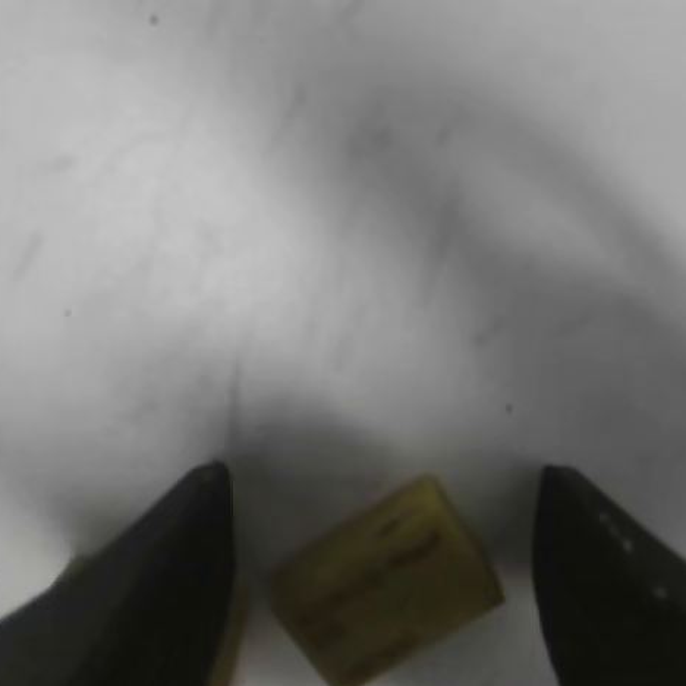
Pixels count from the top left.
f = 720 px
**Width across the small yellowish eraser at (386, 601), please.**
Around 2.4 cm across.

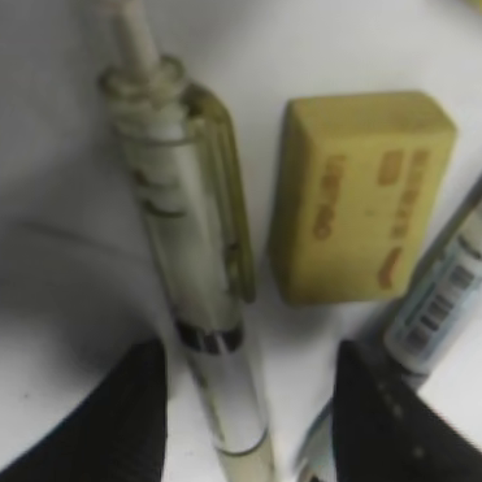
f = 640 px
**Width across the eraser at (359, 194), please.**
Around 2.3 cm across.

